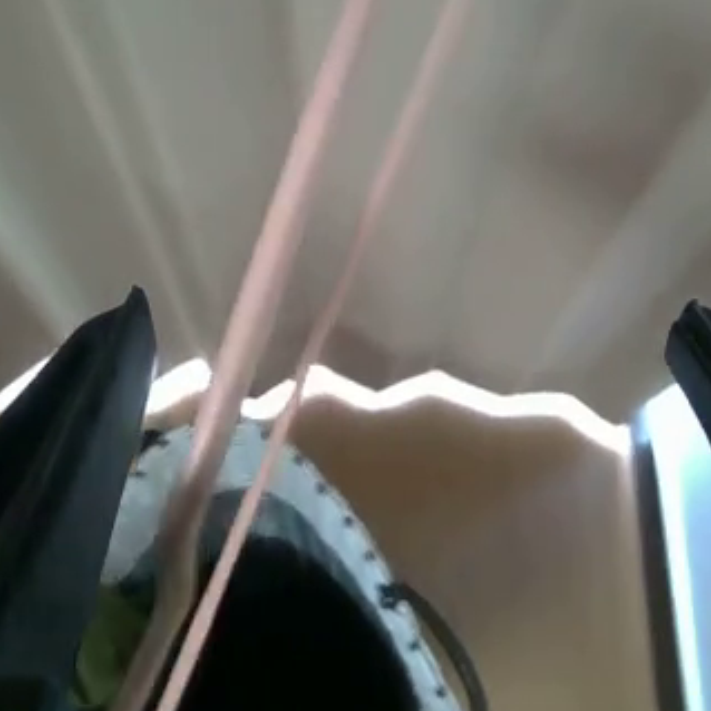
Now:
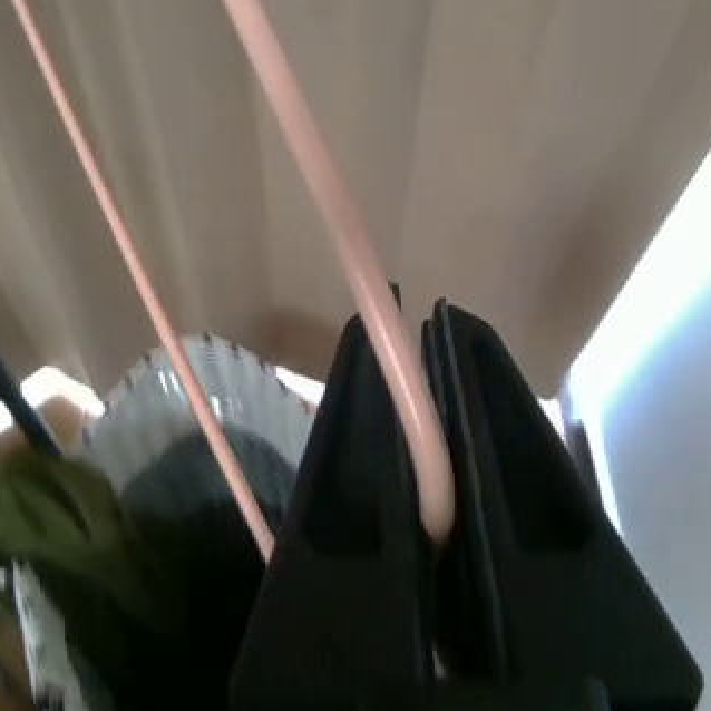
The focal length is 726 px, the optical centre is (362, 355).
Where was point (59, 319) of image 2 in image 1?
[73, 313]
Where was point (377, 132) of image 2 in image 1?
[460, 142]
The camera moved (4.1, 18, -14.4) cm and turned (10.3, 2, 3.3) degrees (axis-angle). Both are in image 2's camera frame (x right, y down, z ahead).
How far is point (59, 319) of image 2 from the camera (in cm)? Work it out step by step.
In image 1: (73, 313)
Lens distortion: small
With the camera's turn undone = (73, 313) rotated by (-10.3, -2, -3.3) degrees = (43, 462)
Shift in y = 462 - 319 = 143 px
Pixels from centre = 462 - 355 = 107 px
Depth = (focal length * move down - pixels from centre * move ahead) / shift = (726 * 18 - 107 * (-14.4)) / 143 = (13068 - (-1540.8)) / 143 = 14608.8 / 143 = 102.2 cm
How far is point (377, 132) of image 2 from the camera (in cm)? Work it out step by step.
In image 1: (460, 142)
Lens distortion: small
With the camera's turn undone = (460, 142) rotated by (-10.3, -2, -3.3) degrees = (423, 274)
Shift in y = 274 - 132 = 142 px
Pixels from centre = 274 - 355 = -81 px
Depth = (focal length * move down - pixels from centre * move ahead) / shift = (726 * 18 - (-81) * (-14.4)) / 142 = (13068 - 1166.4) / 142 = 11901.6 / 142 = 83.8 cm
